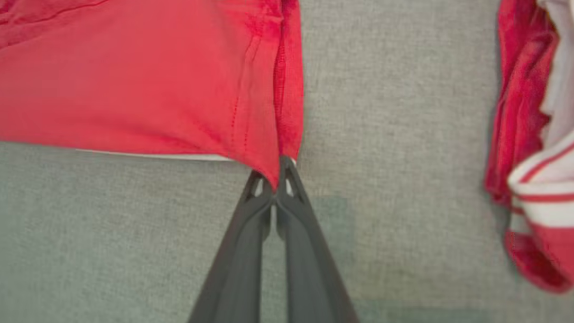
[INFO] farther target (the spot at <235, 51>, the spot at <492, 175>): the spot at <235, 51>
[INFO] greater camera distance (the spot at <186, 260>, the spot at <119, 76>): the spot at <119, 76>
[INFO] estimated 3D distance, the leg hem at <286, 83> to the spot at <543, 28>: 13.6 cm
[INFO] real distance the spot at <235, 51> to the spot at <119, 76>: 8.8 cm
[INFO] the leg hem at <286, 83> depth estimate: 14.9 cm
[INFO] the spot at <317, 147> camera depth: 14.3 cm
